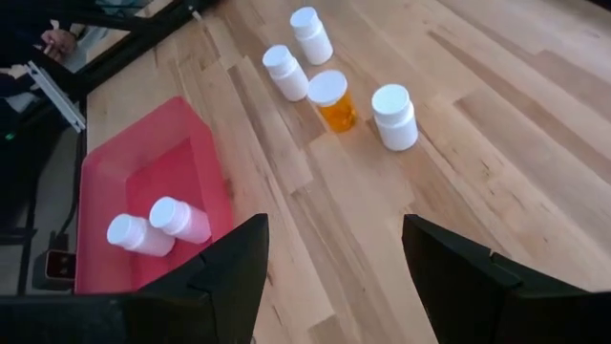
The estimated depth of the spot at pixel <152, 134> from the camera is 47 centimetres.
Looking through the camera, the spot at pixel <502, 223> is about 28 centimetres away.
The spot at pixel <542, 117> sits 31 centimetres from the camera.
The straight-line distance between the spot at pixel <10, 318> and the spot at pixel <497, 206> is 33 centimetres.
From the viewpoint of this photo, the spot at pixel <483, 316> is 6 centimetres away.
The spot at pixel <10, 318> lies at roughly 4 centimetres from the camera.
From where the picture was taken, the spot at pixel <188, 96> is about 54 centimetres away.
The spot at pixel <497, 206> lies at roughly 29 centimetres from the camera.
